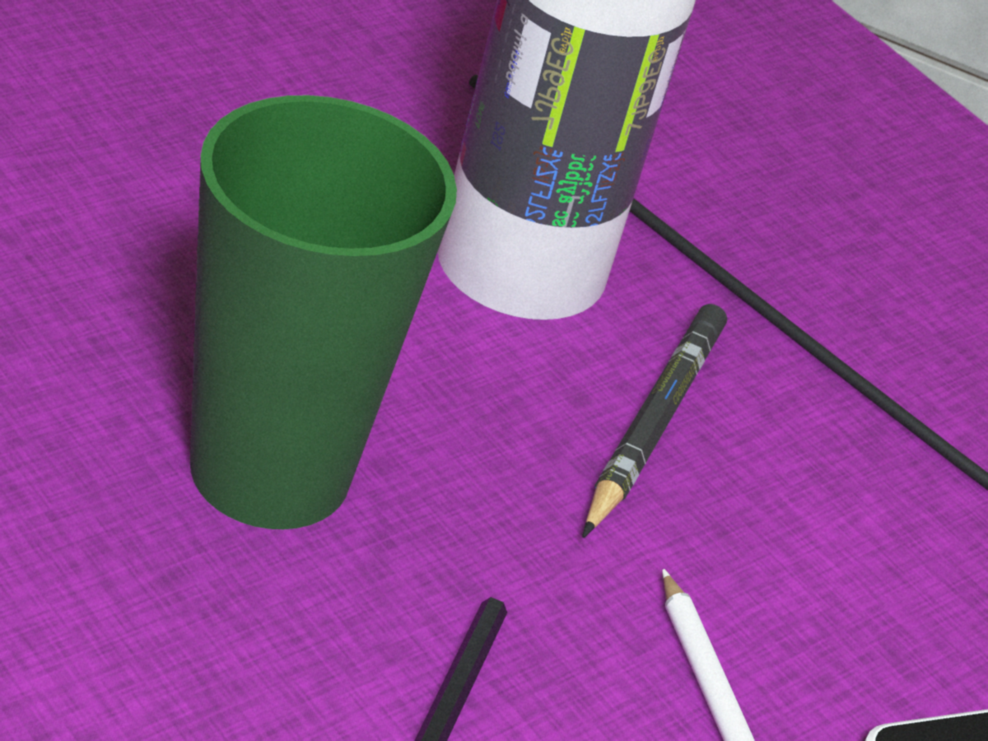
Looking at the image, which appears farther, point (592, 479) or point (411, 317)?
point (592, 479)

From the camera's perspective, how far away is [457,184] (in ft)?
2.427

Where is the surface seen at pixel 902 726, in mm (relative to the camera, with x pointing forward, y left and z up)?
(634, -117, -102)

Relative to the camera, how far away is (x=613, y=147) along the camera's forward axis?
27.73 inches

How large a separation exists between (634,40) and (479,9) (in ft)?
0.714

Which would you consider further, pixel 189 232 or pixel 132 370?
pixel 189 232

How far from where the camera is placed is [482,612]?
0.635m

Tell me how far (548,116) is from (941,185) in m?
0.227

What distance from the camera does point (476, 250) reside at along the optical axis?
2.420 ft

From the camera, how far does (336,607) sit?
634 millimetres

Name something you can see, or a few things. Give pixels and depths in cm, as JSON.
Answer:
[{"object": "pencil", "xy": [655, 413], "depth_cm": 71.0}]

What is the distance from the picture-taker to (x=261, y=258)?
57.6 cm

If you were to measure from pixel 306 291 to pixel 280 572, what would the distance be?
10.0cm

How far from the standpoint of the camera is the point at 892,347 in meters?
0.777

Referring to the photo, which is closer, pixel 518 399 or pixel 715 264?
pixel 518 399

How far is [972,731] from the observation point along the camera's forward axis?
2.094 feet

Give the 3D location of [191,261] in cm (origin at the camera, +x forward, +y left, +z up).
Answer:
(73.3, 10.0, 3.6)

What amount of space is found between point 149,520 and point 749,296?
0.787 feet
